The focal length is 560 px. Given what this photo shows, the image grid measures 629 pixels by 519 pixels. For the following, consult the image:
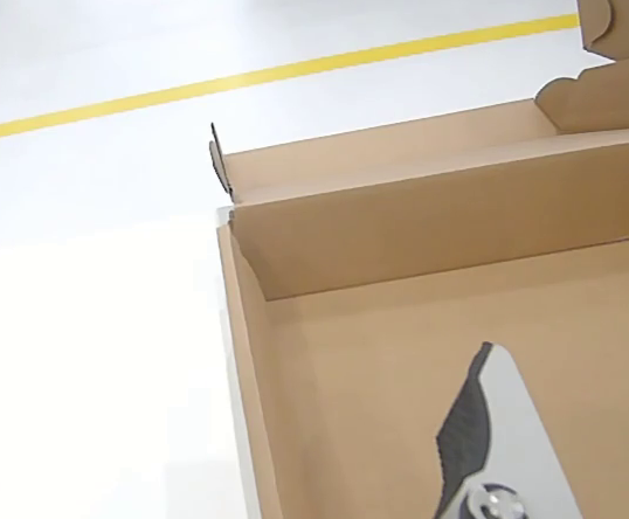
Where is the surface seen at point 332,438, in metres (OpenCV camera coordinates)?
(0.010, 0.092, 0.291)

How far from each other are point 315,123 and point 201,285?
58.44 inches

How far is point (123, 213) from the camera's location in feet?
5.058

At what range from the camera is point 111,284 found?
38.5cm

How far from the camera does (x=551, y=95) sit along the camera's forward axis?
23.05 inches

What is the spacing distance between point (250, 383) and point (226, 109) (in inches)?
69.63

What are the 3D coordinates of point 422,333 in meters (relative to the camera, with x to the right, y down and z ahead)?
(0.062, 0.043, 0.342)

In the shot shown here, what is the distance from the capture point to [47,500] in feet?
0.880

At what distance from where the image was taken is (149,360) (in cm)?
33.9

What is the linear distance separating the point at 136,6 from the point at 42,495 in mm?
2707

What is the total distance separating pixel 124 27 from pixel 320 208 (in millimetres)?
2435

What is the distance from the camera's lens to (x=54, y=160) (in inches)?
68.57

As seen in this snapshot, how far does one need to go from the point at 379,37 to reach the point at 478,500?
2.247 m

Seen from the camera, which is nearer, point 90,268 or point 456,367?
point 456,367

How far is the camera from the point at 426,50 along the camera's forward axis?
208.5 centimetres

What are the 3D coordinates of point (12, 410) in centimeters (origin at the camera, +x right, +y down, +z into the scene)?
(-18.2, 9.1, 30.6)

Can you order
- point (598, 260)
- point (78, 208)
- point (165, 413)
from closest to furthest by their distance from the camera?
point (165, 413) → point (598, 260) → point (78, 208)

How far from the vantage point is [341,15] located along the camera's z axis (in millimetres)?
2327

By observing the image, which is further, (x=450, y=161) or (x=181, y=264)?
(x=181, y=264)

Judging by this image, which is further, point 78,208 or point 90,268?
point 78,208

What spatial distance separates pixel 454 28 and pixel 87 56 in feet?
4.610

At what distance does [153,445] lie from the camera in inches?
11.65

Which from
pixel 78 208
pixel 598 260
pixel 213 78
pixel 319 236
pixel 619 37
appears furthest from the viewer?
pixel 213 78
